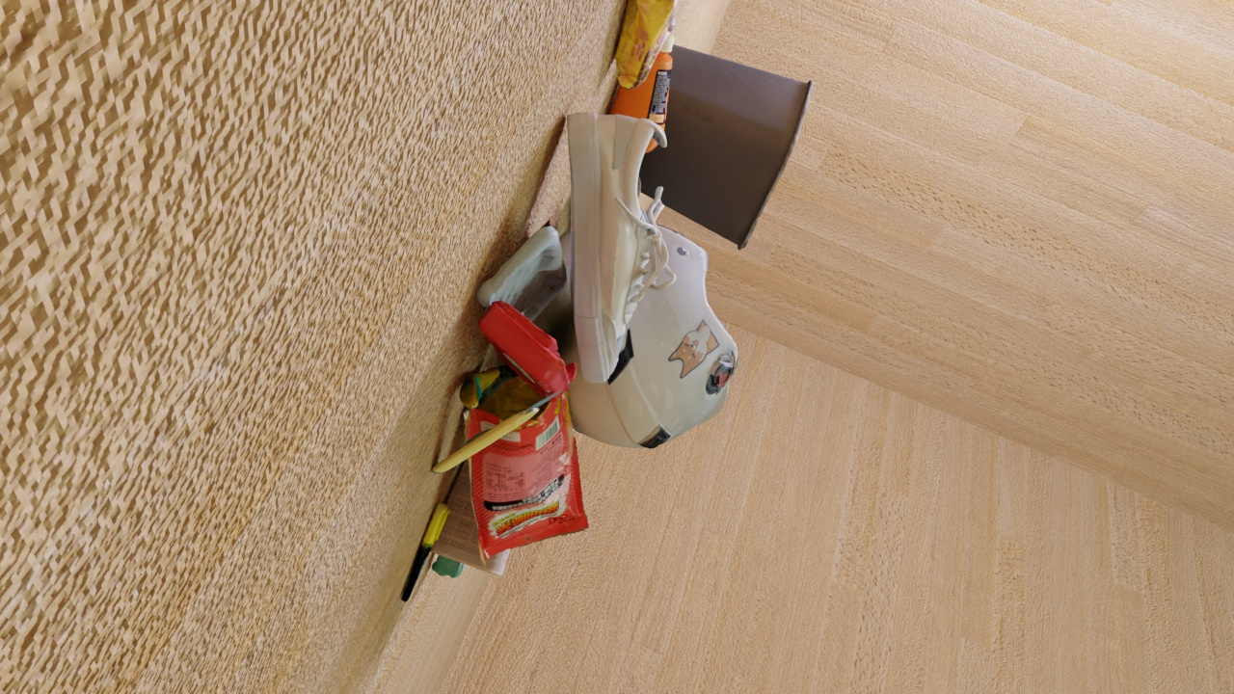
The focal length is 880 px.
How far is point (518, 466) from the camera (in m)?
0.879
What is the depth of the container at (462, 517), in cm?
101.8
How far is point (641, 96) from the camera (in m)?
0.931
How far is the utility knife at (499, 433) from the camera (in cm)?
76.4
